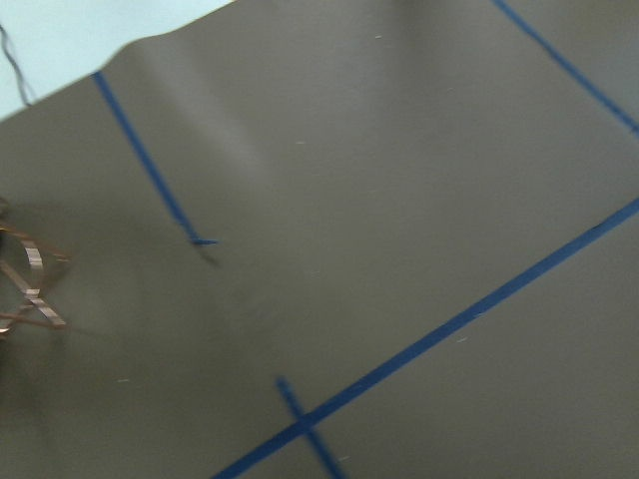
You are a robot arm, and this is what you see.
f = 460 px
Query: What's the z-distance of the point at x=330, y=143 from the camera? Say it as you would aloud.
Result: sixteen inches
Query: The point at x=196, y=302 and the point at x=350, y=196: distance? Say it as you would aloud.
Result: six inches
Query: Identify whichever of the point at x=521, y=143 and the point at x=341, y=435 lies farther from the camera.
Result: the point at x=521, y=143
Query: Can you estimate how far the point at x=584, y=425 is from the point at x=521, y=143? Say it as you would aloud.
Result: nine inches
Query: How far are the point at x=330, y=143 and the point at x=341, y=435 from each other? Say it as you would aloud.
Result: ten inches
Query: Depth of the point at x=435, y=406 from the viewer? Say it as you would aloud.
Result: fourteen inches
